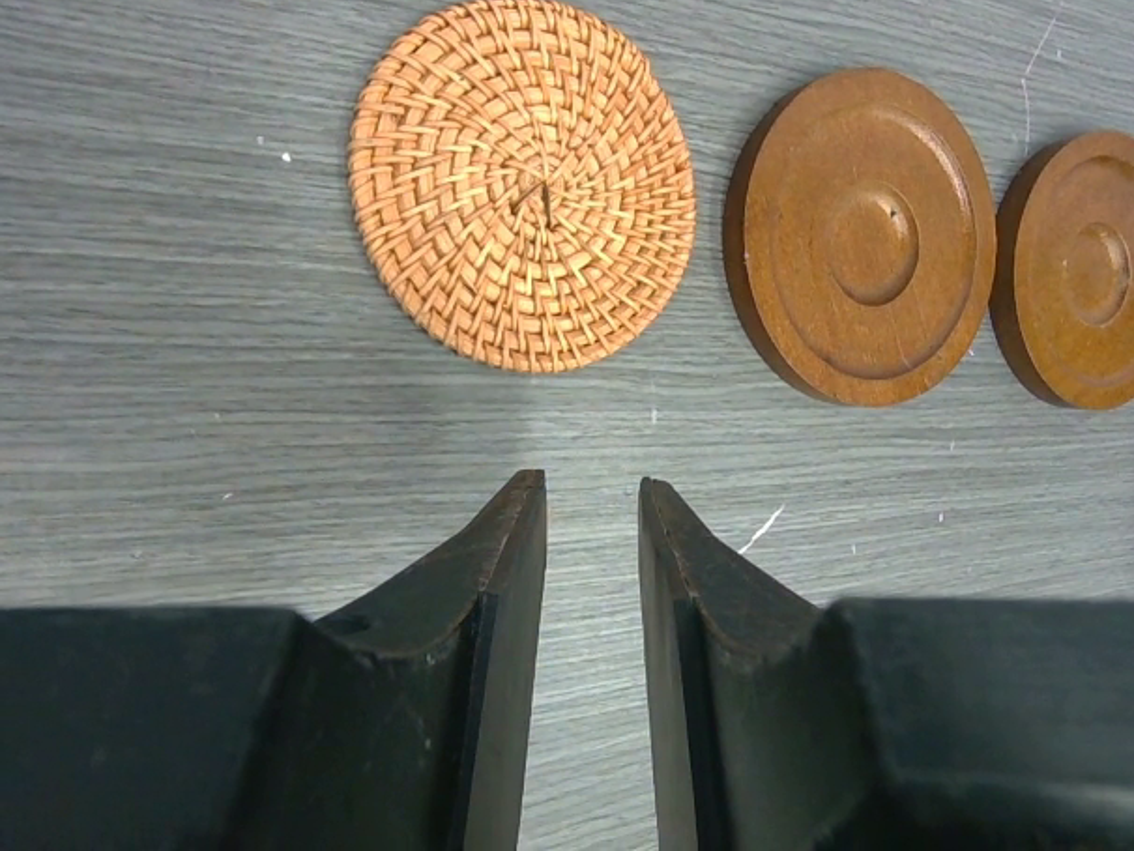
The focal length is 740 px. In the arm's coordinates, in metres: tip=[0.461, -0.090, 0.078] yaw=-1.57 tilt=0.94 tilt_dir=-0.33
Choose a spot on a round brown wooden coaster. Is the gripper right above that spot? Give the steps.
Round brown wooden coaster: pixel (1091, 281)
Spot straight below the gripper: (502, 463)
Offset right in the image ≈ 0.242 m
Offset up in the image ≈ 0.069 m
Image right, in the arm's axes = (cos(yaw), sin(yaw)) = (cos(-1.57), sin(-1.57)) = (0.001, -1.000)
Image up, in the arm's axes = (-sin(yaw), cos(yaw)) = (1.000, 0.001)
Move = offset right · image right + offset up · image up = 0.242 · (0.001, -1.000) + 0.069 · (1.000, 0.001) = (0.069, -0.242) m
New position = tip + move = (0.461, -0.090) + (0.069, -0.242) = (0.530, -0.332) m
Length of the move = √(0.069² + (-0.242)²) = 0.252 m
Lined up (within 0.02 m)? 0.252 ≥ 0.02, so no
